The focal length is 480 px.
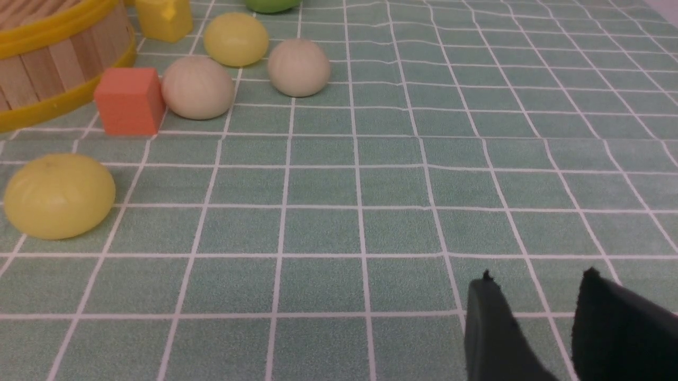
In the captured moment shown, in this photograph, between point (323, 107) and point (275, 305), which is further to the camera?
point (323, 107)

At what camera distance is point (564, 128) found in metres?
0.384

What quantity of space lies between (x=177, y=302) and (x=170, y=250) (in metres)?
0.037

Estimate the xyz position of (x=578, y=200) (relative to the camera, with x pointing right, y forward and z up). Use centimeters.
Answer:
(15.3, 32.3, -0.1)

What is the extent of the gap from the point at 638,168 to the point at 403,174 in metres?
0.173

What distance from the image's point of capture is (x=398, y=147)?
35.5 cm

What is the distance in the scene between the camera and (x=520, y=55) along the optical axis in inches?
18.63

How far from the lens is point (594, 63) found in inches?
18.41

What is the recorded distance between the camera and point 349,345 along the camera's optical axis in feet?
0.777

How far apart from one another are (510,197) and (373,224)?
9.8 centimetres

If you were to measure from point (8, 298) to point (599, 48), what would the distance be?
0.536 metres

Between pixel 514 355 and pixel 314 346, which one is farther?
pixel 314 346

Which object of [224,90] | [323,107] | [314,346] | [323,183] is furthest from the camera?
[323,107]

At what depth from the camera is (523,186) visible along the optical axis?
33.1 centimetres

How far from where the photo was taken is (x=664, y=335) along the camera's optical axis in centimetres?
8.3

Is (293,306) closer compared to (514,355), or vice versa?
(514,355)

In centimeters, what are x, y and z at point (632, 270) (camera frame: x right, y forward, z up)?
(16.5, 28.1, -4.1)

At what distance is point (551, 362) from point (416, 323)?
0.067 meters

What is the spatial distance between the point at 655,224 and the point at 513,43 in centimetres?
25.3

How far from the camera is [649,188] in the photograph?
0.335 m

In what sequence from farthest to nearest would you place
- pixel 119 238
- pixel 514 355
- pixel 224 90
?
1. pixel 224 90
2. pixel 119 238
3. pixel 514 355

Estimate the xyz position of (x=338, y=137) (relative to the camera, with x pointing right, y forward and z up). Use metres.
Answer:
(-0.008, 0.361, 0.046)

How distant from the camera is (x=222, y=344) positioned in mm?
234
